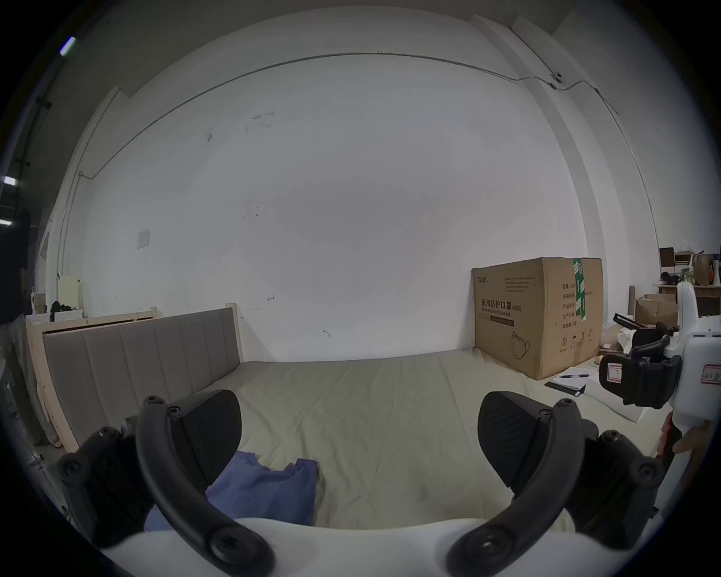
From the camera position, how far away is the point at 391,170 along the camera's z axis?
1.218 m

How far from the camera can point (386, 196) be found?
122.2cm

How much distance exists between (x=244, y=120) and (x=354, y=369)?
2.055 meters

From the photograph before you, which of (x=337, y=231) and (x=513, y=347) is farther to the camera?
(x=337, y=231)

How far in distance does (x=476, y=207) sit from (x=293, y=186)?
119.8 cm

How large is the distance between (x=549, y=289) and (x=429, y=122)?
1379 millimetres

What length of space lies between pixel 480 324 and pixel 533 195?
1.121 meters

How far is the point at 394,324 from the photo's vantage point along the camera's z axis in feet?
4.014

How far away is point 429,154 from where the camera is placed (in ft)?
3.970

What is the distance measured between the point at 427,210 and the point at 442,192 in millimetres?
173

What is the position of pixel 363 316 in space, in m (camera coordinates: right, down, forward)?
(0.015, 0.158, 1.224)

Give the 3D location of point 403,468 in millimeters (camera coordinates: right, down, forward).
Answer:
(96, 403, 364)

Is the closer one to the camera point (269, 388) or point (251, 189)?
point (269, 388)

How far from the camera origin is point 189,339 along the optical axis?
2.455 ft

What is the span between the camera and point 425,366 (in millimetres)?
989

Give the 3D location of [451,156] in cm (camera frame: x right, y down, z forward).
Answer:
(62.7, -91.6, 120.5)

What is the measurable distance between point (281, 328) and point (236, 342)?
0.314 m

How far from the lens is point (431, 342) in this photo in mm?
1220

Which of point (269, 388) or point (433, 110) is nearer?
point (269, 388)

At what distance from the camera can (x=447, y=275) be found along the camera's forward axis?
1224 millimetres

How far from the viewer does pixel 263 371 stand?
1.030 meters
